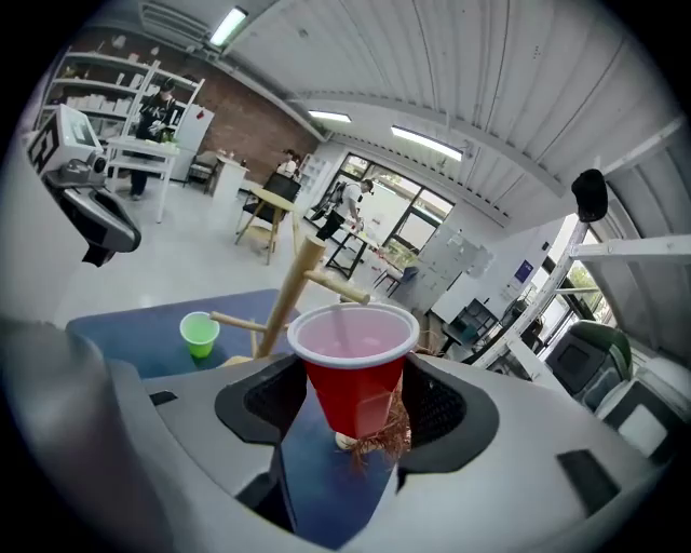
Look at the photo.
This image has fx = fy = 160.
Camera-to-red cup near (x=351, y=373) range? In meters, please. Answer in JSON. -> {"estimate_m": 0.06}
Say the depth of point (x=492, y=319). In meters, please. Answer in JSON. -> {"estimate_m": 2.75}
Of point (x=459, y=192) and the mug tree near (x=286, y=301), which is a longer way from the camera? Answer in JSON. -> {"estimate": "point (x=459, y=192)"}
